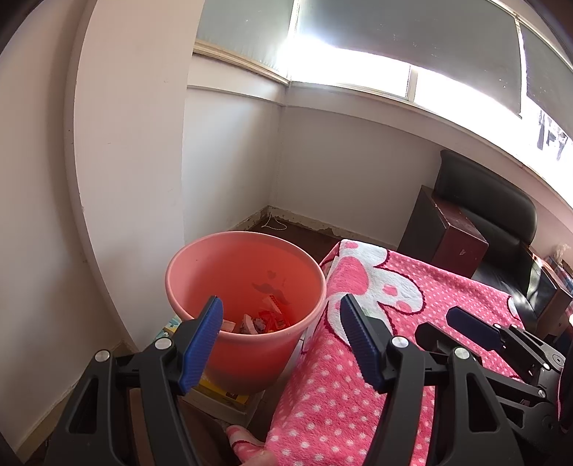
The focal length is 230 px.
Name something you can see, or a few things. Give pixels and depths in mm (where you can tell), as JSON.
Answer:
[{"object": "dark red box", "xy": [457, 235], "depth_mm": 580}, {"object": "black chair", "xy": [505, 205]}, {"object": "salmon-pink plastic bucket", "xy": [245, 360], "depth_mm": 243}, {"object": "white wall panel", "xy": [131, 158], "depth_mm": 358}]

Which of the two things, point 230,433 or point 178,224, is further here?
point 178,224

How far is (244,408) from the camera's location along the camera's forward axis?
34.1cm

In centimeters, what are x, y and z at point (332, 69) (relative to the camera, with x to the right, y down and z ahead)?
(29.5, -104.4, 114.9)

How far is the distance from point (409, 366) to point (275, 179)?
1.567 metres

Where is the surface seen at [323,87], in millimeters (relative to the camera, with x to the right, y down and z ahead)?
(221, -858, 1130)

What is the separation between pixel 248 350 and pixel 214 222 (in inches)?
38.44

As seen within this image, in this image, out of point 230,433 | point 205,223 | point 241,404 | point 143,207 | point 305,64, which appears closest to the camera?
point 230,433

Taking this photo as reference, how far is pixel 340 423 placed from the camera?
0.159 metres

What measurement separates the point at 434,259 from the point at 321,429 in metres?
0.686

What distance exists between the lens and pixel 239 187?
4.030 feet

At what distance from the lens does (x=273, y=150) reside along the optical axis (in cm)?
145.3

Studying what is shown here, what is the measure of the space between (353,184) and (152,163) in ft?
3.950

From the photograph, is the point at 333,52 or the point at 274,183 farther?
the point at 274,183

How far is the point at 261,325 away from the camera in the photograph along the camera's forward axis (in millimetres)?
434

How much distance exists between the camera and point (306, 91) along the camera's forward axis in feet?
3.898

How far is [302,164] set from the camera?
4.741 feet

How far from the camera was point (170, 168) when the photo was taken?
47.0cm
